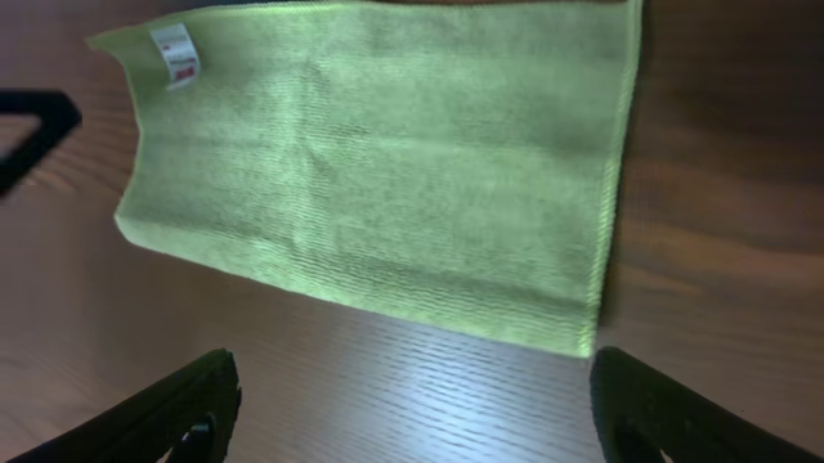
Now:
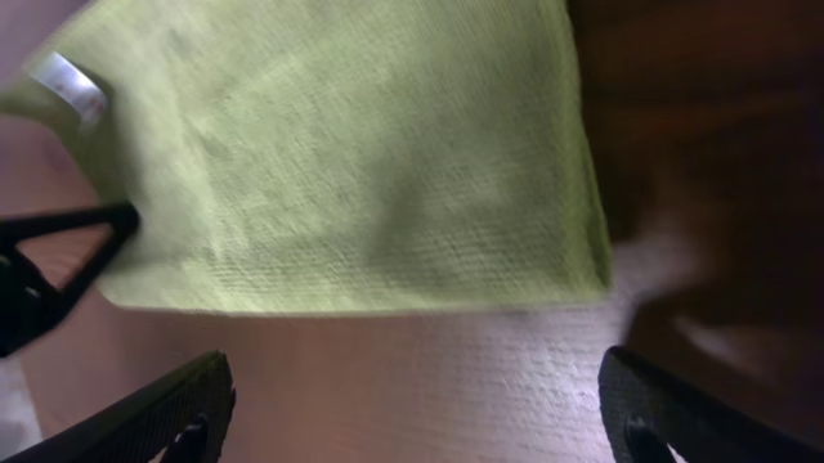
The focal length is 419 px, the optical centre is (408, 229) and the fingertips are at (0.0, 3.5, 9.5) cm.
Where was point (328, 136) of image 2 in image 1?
[435, 206]
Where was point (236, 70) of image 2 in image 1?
[370, 128]
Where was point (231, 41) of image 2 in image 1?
[372, 106]
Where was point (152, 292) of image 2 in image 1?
[197, 249]
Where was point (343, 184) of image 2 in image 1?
[439, 242]
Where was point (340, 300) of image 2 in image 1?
[417, 315]
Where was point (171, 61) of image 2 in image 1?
[308, 90]
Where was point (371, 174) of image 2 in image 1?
[463, 244]
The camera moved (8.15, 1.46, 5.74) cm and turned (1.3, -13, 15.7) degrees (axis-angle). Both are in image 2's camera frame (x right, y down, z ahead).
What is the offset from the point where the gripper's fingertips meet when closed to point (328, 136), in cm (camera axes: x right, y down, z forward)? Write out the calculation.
In image 1: (435, 206)
Lens distortion: small
Without the rotation = (435, 206) rotated by (-1.3, 13, -15.7) degrees = (526, 195)
Shift in x = 526 − 328 = 198 px
Pixels from centre = 526 − 408 = 118 px
Depth = (focal length × move right − pixels from centre × move ahead) ÷ shift = (419 × 8.15 − 118 × 5.74) ÷ 198 = (3414.85 − 677.32) ÷ 198 = 2737.53 ÷ 198 = 13.8 cm
Right of the camera = (x − centre x) × depth ÷ focal length = (328 − 408) × 13.8 ÷ 419 = -2.6 cm
Down from the camera = (y − centre y) × depth ÷ focal length = (136 − 229) × 13.8 ÷ 419 = -3.1 cm
Offset = (right, down, depth) − fingertips = (-2.6, -3.1, 13.8) − (0.0, 3.5, 9.5) = (-2.6, -6.6, 4.3) cm
If I closed now, would that point be between the fingertips? no
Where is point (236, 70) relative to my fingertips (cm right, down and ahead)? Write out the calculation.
In image 1: (370, 128)
Lens distortion: small
Without the rotation = (370, 128) rotated by (-1.3, 13, -15.7) degrees = (440, 139)
Shift in x = 440 − 236 = 204 px
Pixels from centre = 440 − 408 = 32 px
Depth = (focal length × move right − pixels from centre × move ahead) ÷ shift = (419 × 8.15 − 32 × 5.74) ÷ 204 = (3414.85 − 183.68) ÷ 204 = 3231.17 ÷ 204 = 15.8 cm
Right of the camera = (x − centre x) × depth ÷ focal length = (236 − 408) × 15.8 ÷ 419 = -6.5 cm
Down from the camera = (y − centre y) × depth ÷ focal length = (70 − 229) × 15.8 ÷ 419 = -6.0 cm
Offset = (right, down, depth) − fingertips = (-6.5, -6.0, 15.8) − (0.0, 3.5, 9.5) = (-6.5, -9.5, 6.3) cm
If I closed now, would that point be between the fingertips? no
